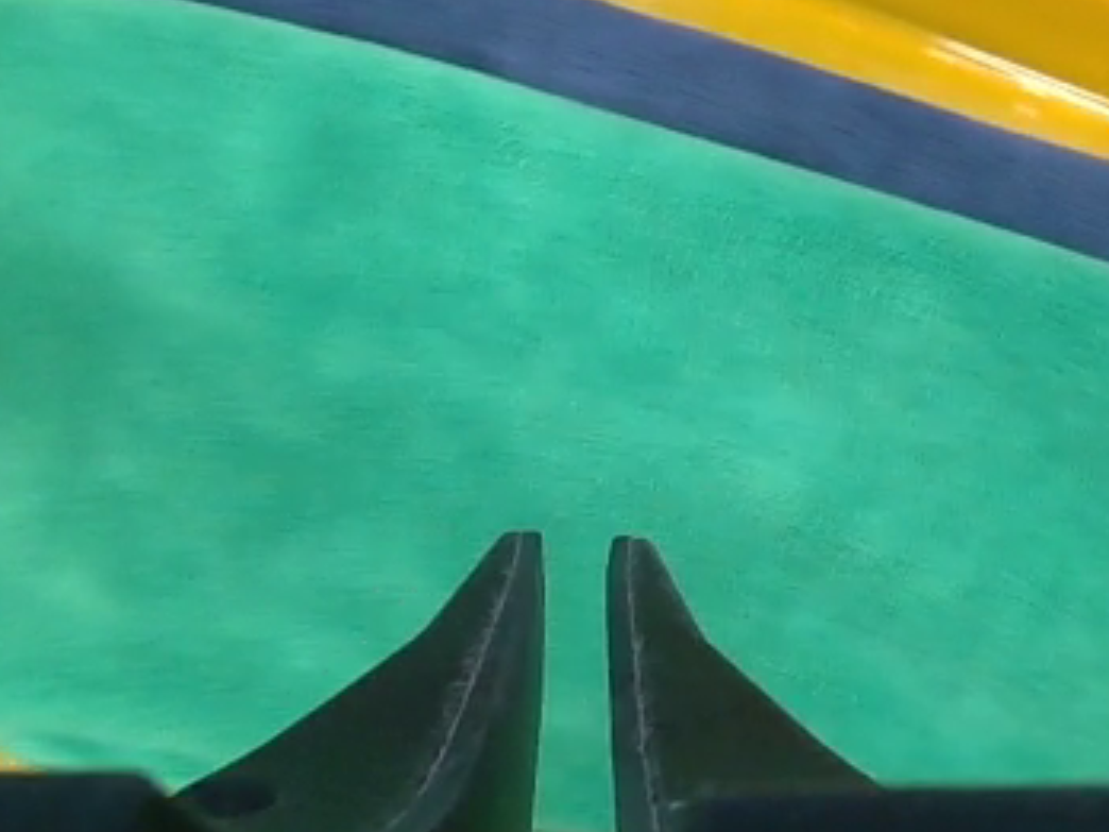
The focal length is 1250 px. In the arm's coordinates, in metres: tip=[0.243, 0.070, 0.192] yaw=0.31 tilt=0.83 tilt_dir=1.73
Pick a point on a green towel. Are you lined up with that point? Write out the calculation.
Green towel: at (234, 317)
Where the gripper would land if it went straight down: (529, 485)
Error right in the picture ≈ -0.050 m
Error up in the picture ≈ 0.030 m
Picture right, in the arm's axes = (cos(yaw), sin(yaw)) = (cos(0.31), sin(0.31)) = (0.952, 0.305)
Picture up, in the arm's axes = (-sin(yaw), cos(yaw)) = (-0.305, 0.952)
Move = error right * picture right + error up * picture up = -0.050 * (0.952, 0.305) + 0.030 * (-0.305, 0.952) = (-0.057, 0.013) m
New position = tip + move = (0.243, 0.070) + (-0.057, 0.013) = (0.186, 0.083) m
Length of the move = sqrt((-0.057)^2 + 0.013^2) = 0.058 m
Lined up (within 0.02 m)? 0.058 >= 0.02, so no
